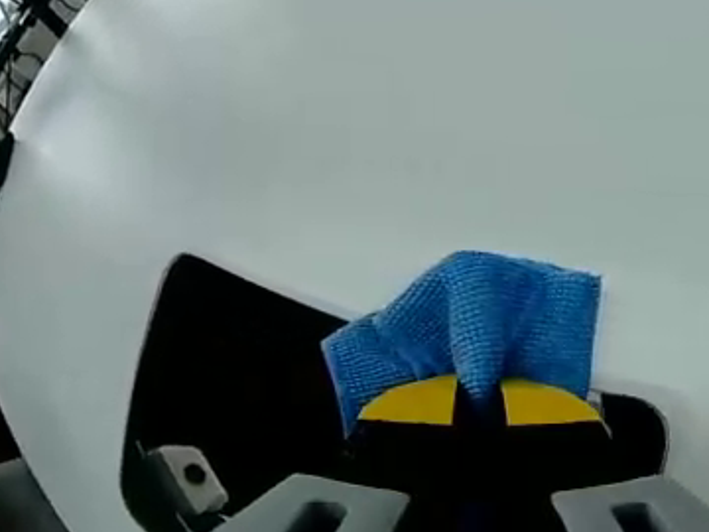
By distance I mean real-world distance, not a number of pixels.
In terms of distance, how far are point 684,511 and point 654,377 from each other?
0.273 ft

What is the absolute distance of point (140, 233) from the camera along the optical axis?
0.763ft

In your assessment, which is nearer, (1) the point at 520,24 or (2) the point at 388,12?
(1) the point at 520,24

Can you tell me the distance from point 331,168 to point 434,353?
0.10 metres

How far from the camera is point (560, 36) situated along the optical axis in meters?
0.16

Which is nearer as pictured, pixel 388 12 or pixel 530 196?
pixel 530 196

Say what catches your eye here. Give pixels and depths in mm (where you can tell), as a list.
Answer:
- mirror (227, 385)
- white table (591, 50): 149 mm
- blue cleaning cloth (473, 322): 108 mm

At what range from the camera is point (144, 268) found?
0.730 ft

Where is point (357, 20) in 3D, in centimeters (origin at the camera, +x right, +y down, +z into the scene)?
(-0.4, -14.0, 21.0)

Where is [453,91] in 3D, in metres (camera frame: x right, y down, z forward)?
(0.043, -0.079, 0.171)

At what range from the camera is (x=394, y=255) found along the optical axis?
0.16 metres

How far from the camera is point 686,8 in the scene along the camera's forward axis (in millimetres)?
131

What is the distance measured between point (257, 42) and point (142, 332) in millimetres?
192

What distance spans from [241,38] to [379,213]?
182mm

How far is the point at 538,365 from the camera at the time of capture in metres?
0.11

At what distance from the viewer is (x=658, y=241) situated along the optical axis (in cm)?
12.1

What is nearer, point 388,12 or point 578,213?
point 578,213

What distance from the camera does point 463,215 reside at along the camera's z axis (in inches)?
6.09
